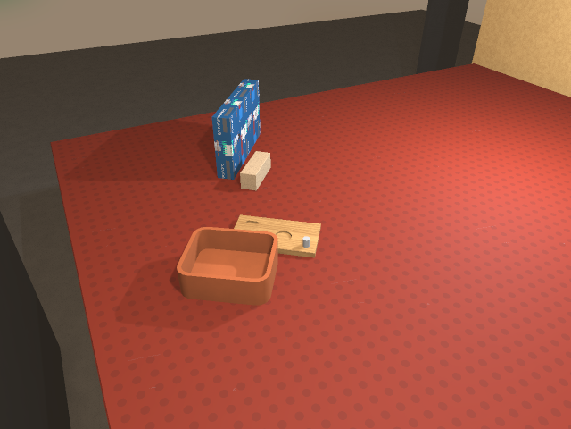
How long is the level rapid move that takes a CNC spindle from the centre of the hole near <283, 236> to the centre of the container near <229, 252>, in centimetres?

12.7 cm

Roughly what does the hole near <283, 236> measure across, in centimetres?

3.1 cm

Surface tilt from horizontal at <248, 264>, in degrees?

0°

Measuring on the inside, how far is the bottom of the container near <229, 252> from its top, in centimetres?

4.3 cm

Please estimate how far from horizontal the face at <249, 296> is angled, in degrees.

90°

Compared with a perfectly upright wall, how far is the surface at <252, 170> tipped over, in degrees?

88°

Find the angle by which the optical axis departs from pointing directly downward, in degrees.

55°

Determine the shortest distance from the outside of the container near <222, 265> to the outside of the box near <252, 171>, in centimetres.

20.5 cm

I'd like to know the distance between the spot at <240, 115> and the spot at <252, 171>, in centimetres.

13.6 cm

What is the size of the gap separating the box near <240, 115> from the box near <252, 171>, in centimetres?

2.8 cm

